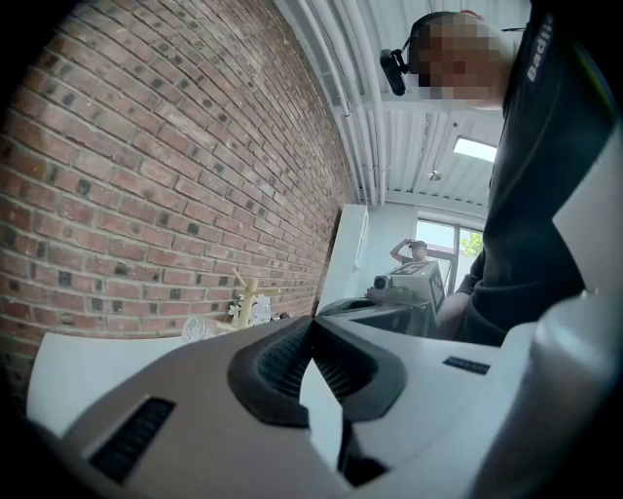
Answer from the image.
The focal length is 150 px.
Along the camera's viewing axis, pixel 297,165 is 85.2 centimetres out.
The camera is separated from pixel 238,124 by 45.5 centimetres.
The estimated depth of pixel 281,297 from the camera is 97.7 centimetres.
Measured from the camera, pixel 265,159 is 62.8 centimetres away.
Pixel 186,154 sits 33.5 centimetres from the camera.
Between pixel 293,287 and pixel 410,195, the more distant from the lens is pixel 410,195.
